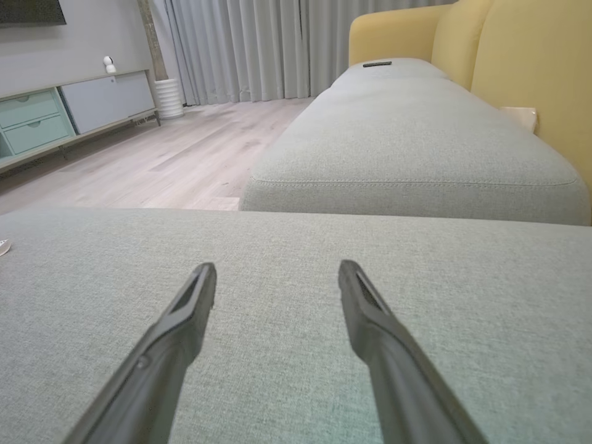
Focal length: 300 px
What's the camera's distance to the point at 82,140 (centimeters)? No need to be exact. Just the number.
247
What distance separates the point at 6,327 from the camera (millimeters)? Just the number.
194
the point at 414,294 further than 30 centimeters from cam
Nope
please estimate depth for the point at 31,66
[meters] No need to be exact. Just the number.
2.04
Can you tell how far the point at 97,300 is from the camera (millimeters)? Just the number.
212
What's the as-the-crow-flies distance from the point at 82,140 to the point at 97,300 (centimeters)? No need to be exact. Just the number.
290
